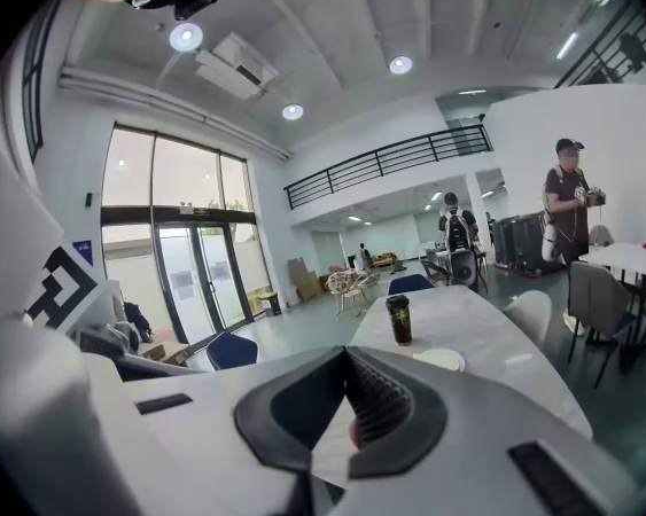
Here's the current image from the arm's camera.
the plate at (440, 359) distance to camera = 41.7 cm
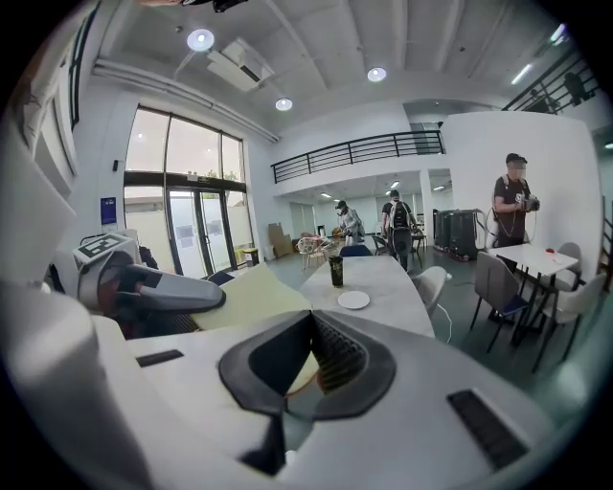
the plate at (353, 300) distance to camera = 66.9 cm
